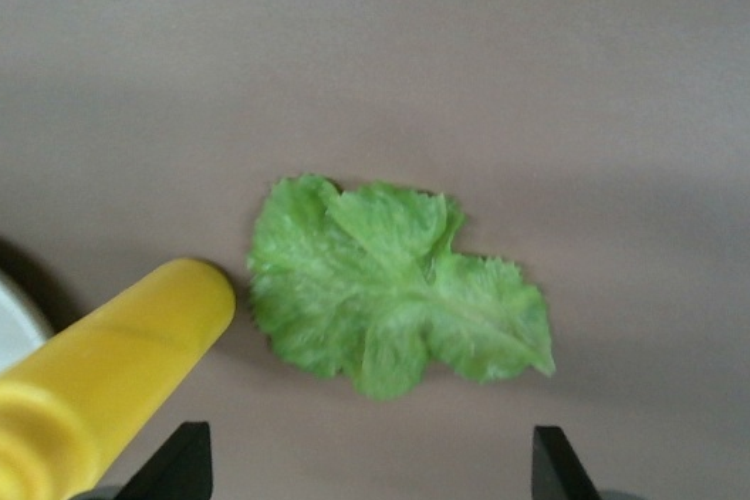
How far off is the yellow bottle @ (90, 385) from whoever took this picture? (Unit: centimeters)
Its depth is about 17.4 cm.
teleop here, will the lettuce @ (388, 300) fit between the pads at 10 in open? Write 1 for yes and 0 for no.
1
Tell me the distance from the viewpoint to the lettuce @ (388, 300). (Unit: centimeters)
Maybe 27.7 cm.
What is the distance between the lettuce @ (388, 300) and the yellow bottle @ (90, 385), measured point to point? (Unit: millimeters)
I get 138 mm.
